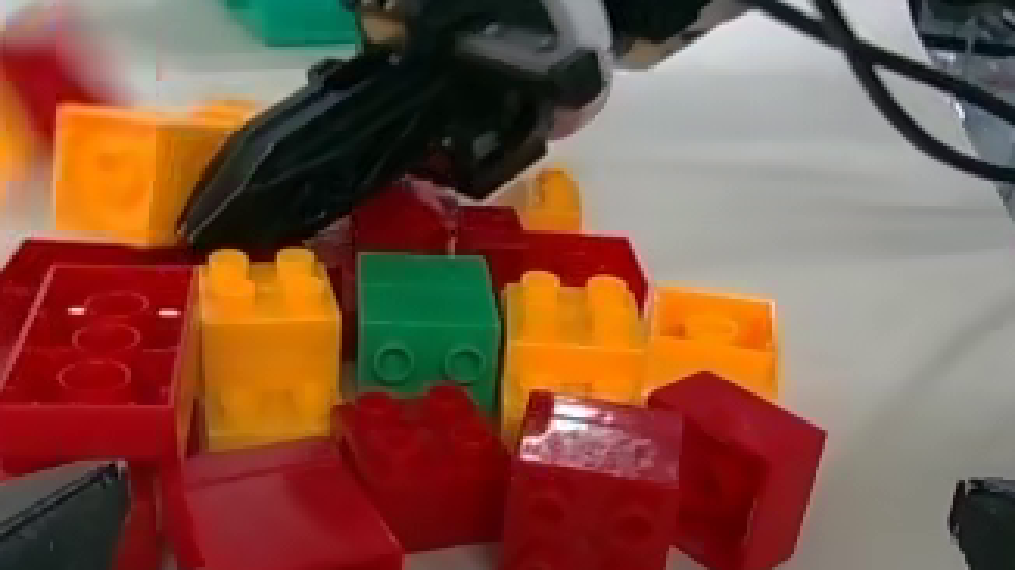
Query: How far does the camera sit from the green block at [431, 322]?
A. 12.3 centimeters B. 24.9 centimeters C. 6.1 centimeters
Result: B.
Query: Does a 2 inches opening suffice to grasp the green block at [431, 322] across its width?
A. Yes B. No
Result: A.
